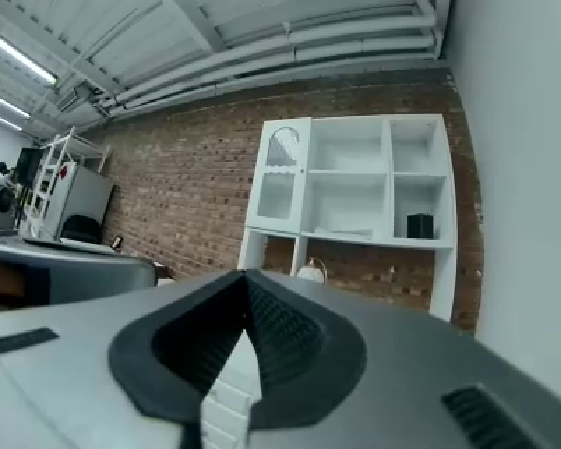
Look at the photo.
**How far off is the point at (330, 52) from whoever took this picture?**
About 3.7 feet

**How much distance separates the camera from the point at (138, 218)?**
About 6.2 feet

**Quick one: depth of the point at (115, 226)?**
About 6.6 feet

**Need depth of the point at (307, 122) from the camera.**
About 3.5 feet

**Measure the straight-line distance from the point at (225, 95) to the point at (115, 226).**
About 6.3 feet

